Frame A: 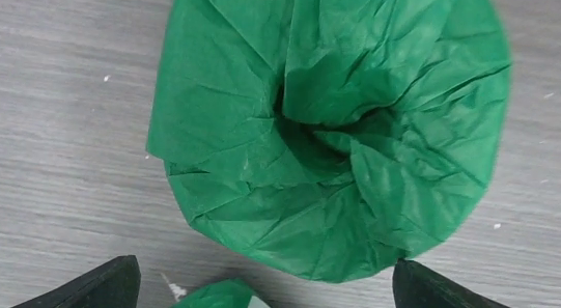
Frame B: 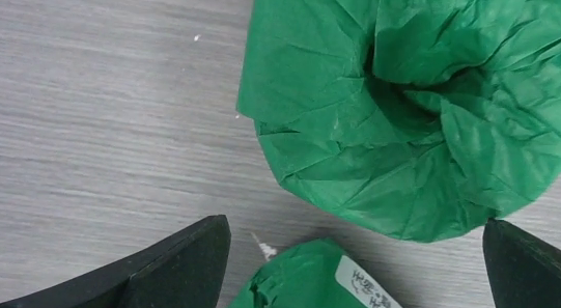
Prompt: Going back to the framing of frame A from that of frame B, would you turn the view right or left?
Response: right

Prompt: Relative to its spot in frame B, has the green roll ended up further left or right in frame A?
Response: left

